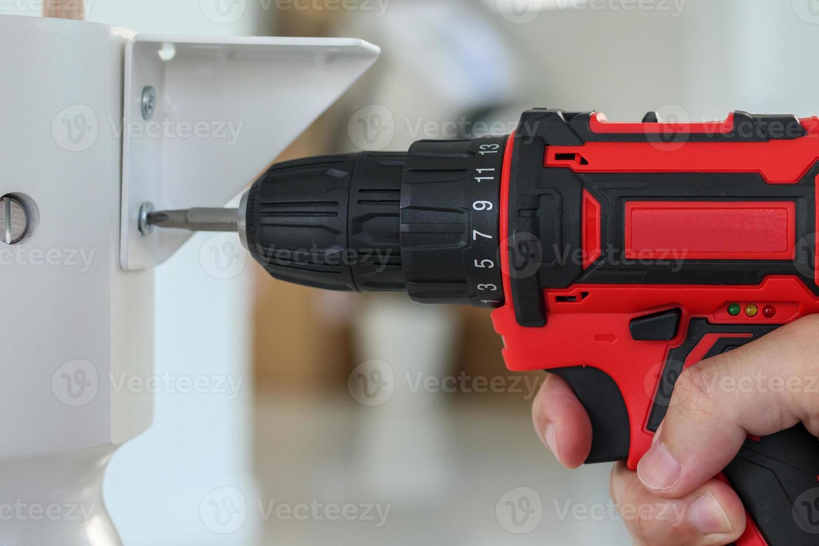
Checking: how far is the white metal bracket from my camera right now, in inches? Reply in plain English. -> The z-distance from the camera to the white metal bracket is 12.0 inches.
